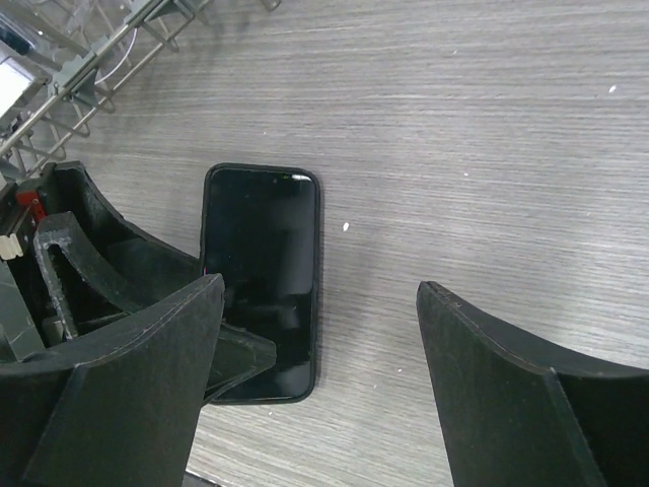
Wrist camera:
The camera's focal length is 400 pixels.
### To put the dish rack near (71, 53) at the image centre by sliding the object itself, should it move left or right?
right

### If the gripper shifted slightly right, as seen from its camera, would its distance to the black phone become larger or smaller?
larger

